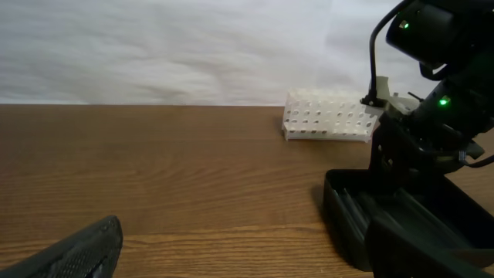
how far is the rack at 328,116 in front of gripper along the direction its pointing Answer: 38.9 cm.
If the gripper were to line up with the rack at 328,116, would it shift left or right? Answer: Right.
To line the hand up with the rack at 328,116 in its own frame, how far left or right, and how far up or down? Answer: 15.7 cm to the right and 10.0 cm down.
